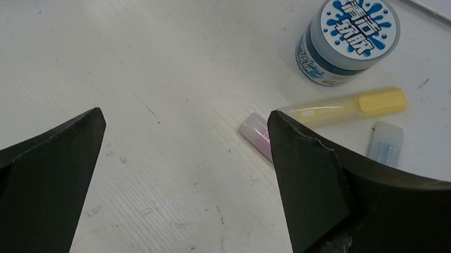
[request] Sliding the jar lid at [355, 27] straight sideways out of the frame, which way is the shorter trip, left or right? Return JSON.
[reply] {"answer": "right"}
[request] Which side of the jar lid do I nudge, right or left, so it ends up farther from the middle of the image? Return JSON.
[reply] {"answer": "left"}
